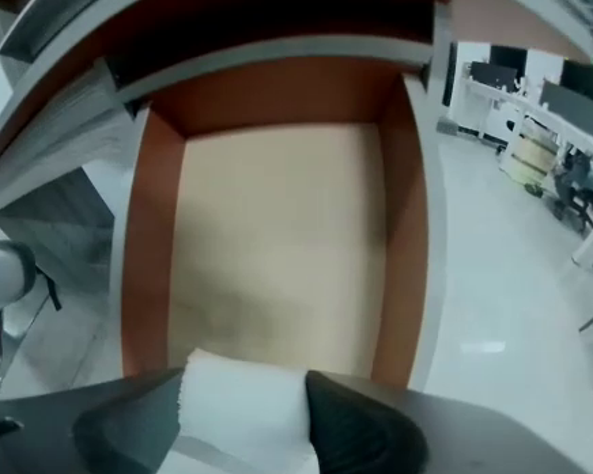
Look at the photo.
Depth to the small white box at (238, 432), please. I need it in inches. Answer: 2.5 inches.
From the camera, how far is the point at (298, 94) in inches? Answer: 5.4 inches.
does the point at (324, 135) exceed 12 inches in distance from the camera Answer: Nope.
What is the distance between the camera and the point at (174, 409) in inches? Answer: 2.4 inches.
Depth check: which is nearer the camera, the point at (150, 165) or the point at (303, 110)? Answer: The point at (150, 165).
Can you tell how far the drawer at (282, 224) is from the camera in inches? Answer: 6.0 inches.
